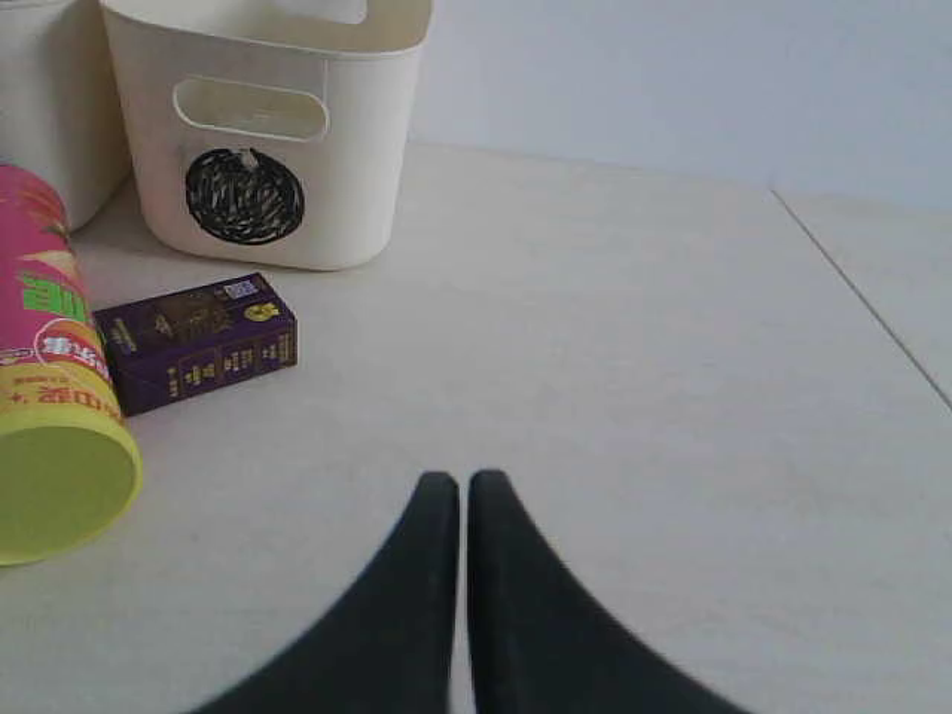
Is the fingertip distance to the circle bin @ [265, 107] shorter than 80 centimeters?
Answer: Yes.
In which lateral direction, left or right, does the dark purple carton @ [180, 345] sit relative to the gripper?
Answer: Left.
The dark purple carton @ [180, 345] — how far ahead of the fingertips along the approach axis? Answer in cm.
Answer: 22.2 centimeters.
